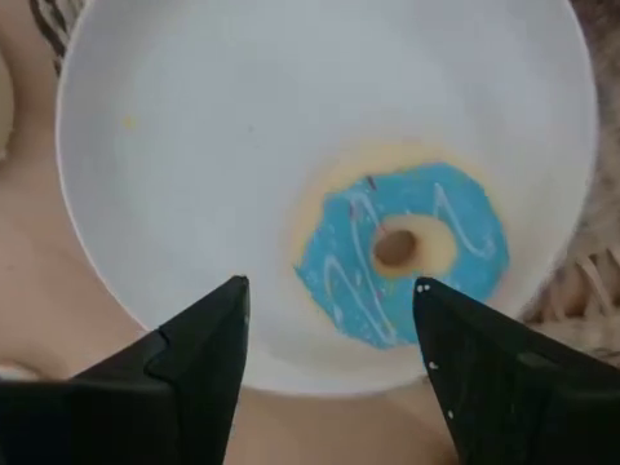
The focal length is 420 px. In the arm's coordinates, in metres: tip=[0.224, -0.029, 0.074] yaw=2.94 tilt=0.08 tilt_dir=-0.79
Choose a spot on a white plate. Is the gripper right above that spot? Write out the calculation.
White plate: at (208, 154)
Spot straight below the gripper: (336, 243)
Offset right in the image ≈ -0.053 m
Offset up in the image ≈ 0.029 m
Image right, in the arm's axes = (cos(yaw), sin(yaw)) = (cos(2.94), sin(2.94)) = (-0.980, 0.200)
Image up, in the arm's axes = (-sin(yaw), cos(yaw)) = (-0.200, -0.980)
Move = offset right × image right + offset up × image up = -0.053 × (-0.980, 0.200) + 0.029 × (-0.200, -0.980) = (0.046, -0.039) m
Target = tip + move = (0.224, -0.029) + (0.046, -0.039) = (0.270, -0.068) m
Length of the move = √(0.046² + (-0.039)²) = 0.060 m
Lined up (within 0.02 m)? 0.060 ≥ 0.02, so no
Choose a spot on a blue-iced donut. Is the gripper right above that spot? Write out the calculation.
Blue-iced donut: at (403, 252)
Spot straight below the gripper: (336, 243)
Offset right in the image ≈ 0.026 m
Offset up in the image ≈ -0.005 m
Image right, in the arm's axes = (cos(yaw), sin(yaw)) = (cos(2.94), sin(2.94)) = (-0.980, 0.200)
Image up, in the arm's axes = (-sin(yaw), cos(yaw)) = (-0.200, -0.980)
Move = offset right × image right + offset up × image up = 0.026 × (-0.980, 0.200) + (-0.005) × (-0.200, -0.980) = (-0.024, 0.010) m
Target = tip + move = (0.224, -0.029) + (-0.024, 0.010) = (0.200, -0.019) m
Length of the move = √((-0.024)² + 0.010²) = 0.026 m
Lined up (within 0.02 m)? 0.026 ≥ 0.02, so no
